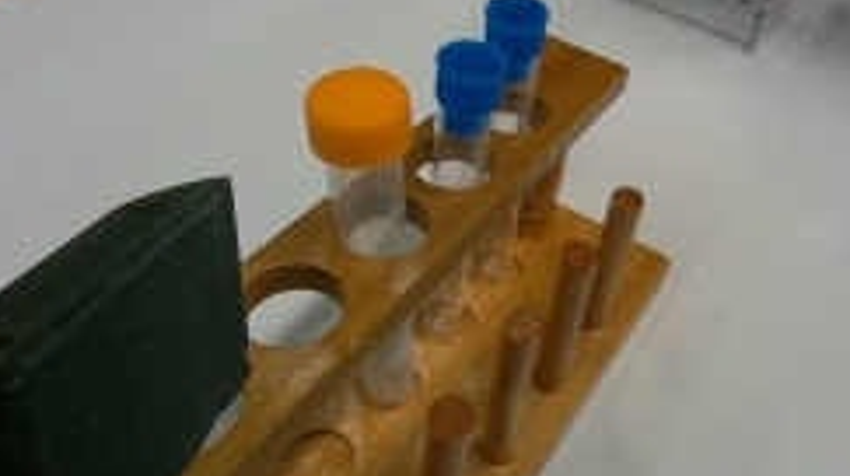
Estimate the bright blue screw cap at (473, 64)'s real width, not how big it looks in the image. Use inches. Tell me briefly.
0.6 in

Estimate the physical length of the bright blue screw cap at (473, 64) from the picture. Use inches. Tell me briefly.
0.8 in, roughly.

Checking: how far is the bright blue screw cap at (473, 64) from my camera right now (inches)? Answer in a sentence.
That's 7.0 in.

